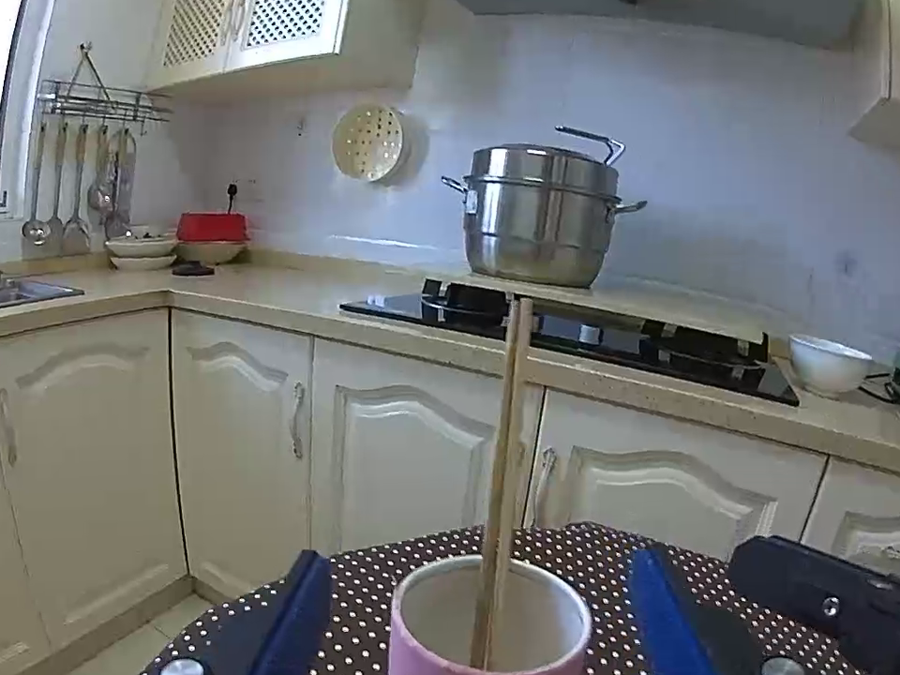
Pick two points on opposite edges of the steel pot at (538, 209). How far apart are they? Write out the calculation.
True size ≈ 28.9 cm
Edges: (464, 239), (616, 192)
Apparent size = √((616 - 464)² + (239 - 192)²) = 159 px
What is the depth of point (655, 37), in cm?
109.2
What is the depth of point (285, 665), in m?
0.086
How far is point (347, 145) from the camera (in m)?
1.426
